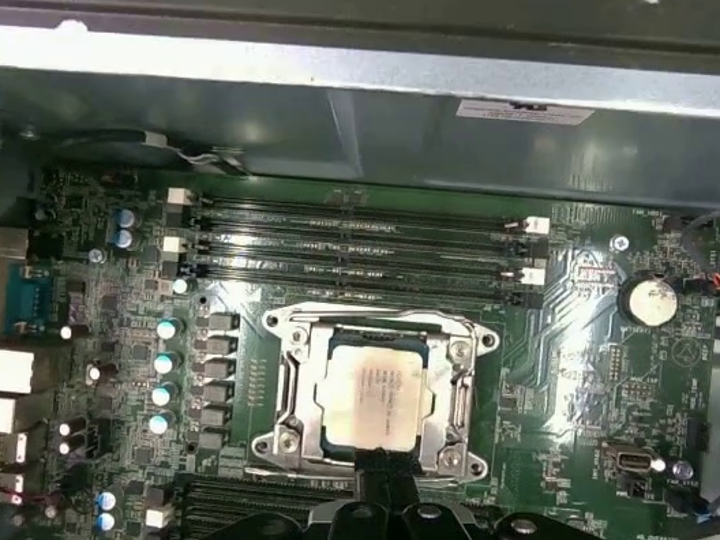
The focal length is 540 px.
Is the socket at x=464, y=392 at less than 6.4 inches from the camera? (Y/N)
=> N.
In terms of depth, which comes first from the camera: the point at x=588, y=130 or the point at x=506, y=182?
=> The point at x=588, y=130.
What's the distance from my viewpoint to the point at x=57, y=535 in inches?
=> 9.7 inches.
